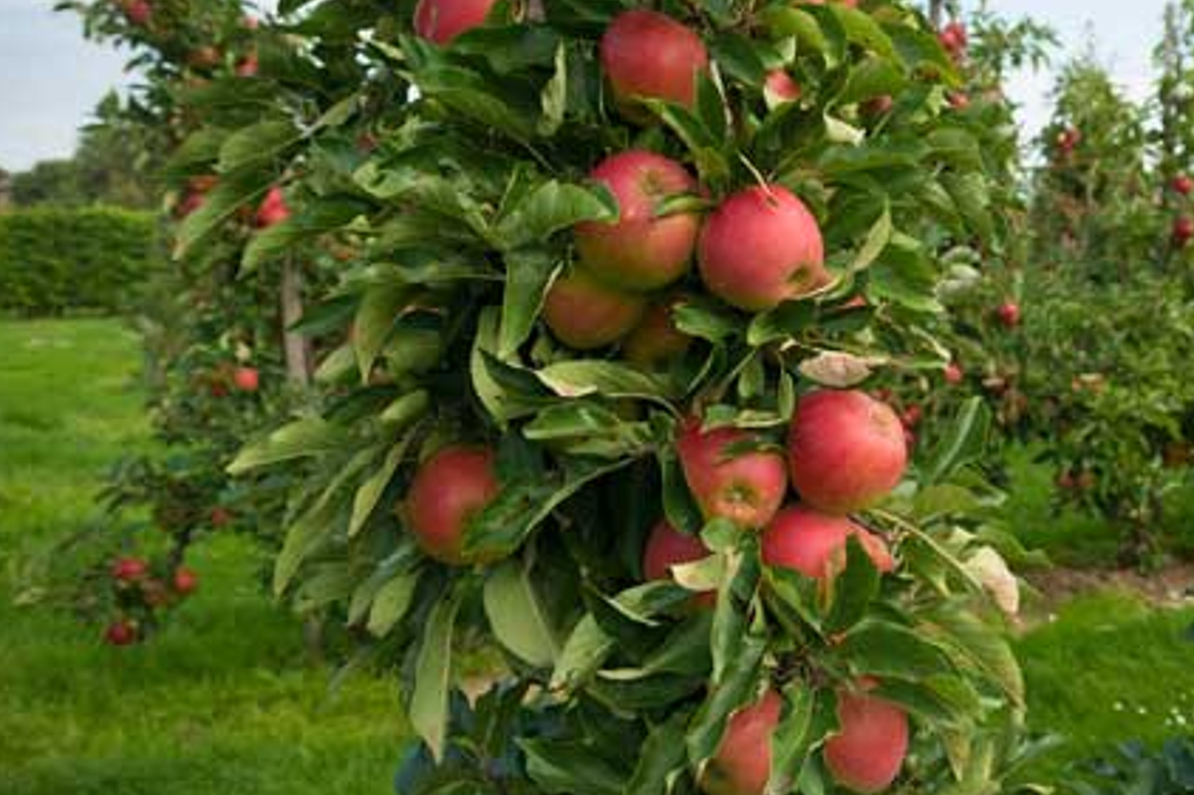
the spot at pixel <332, 80> range from camera: 1051mm
straight-line distance the red apple seen at <640, 224> to the green leaf seen at <652, 782>: 305mm
the red apple seen at <640, 224> distance to camera: 936mm
viewer distance to the green leaf seen at <652, 782>: 927mm
sensor-to-spot at pixel <742, 496> distance: 952mm
